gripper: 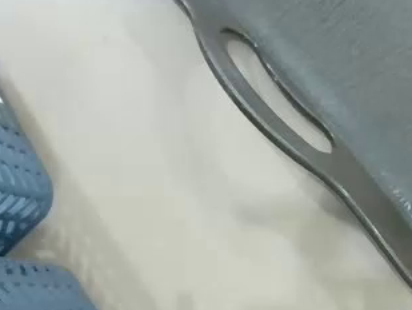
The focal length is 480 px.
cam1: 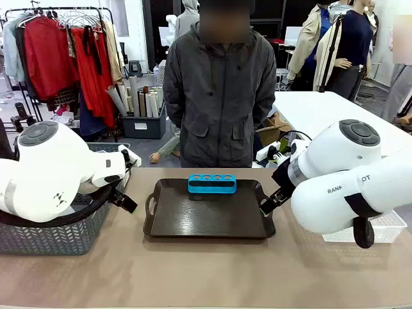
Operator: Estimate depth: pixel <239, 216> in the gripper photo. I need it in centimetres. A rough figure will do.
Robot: approximately 25cm
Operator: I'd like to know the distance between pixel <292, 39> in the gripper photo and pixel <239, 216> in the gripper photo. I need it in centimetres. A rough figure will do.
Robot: approximately 10cm
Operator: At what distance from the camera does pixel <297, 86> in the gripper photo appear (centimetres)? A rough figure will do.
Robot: approximately 25cm
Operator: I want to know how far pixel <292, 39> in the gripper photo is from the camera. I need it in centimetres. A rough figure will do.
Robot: approximately 26cm
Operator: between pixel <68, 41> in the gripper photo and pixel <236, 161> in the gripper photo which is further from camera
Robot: pixel <68, 41> in the gripper photo
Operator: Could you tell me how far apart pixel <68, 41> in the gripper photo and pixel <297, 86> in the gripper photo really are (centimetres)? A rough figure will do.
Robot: approximately 15cm
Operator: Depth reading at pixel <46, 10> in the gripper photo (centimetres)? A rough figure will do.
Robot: approximately 30cm
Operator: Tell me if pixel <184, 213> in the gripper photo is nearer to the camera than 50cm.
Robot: yes
